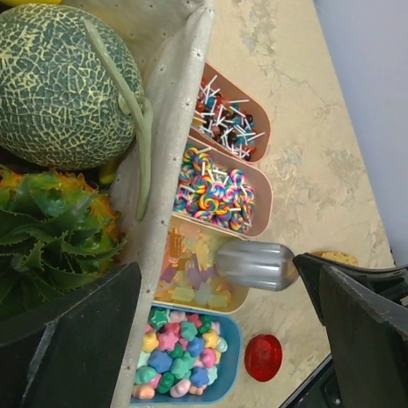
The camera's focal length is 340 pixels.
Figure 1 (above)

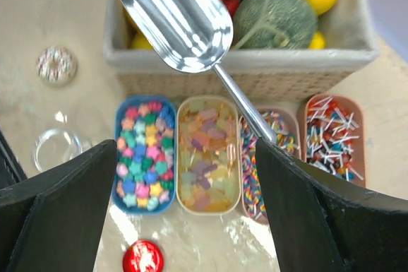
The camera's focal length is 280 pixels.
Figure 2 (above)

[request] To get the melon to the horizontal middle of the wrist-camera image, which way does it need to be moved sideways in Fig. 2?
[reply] Left.
